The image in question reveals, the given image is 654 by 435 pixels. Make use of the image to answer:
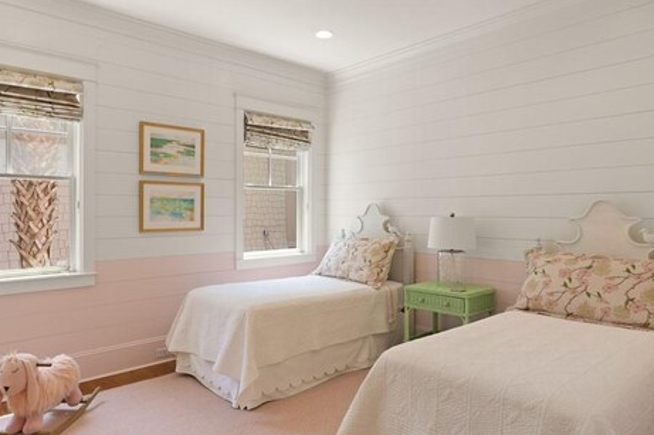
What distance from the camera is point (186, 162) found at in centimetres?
392

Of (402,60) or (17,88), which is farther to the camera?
(402,60)

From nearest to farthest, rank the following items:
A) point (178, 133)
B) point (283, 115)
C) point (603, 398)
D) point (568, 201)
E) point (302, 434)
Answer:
point (603, 398) < point (302, 434) < point (568, 201) < point (178, 133) < point (283, 115)

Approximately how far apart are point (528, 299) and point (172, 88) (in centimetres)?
316

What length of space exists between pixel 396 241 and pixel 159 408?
2.28 meters

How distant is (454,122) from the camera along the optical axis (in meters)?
3.94

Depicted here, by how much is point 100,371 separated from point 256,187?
6.82 feet

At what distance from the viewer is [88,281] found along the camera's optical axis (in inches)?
134

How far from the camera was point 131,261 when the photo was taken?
11.9ft

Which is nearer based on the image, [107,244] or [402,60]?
[107,244]

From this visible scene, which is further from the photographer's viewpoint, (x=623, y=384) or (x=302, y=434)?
(x=302, y=434)

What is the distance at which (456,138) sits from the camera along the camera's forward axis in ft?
12.9

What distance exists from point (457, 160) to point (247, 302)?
2.09 m

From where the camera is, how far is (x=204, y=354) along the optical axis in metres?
3.31

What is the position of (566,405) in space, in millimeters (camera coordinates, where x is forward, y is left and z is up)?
(1586, -809, -637)

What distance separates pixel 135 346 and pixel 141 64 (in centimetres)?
224

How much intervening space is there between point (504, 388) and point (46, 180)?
3229mm

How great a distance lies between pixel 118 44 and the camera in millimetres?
3557

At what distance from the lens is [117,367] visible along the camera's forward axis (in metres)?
3.56

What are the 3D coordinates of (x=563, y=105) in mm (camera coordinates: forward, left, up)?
(3299, -1674, 793)

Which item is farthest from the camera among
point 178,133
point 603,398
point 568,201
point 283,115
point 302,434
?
point 283,115

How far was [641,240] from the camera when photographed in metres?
2.94

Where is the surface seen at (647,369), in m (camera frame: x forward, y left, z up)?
(1.94, -1.32, -0.62)
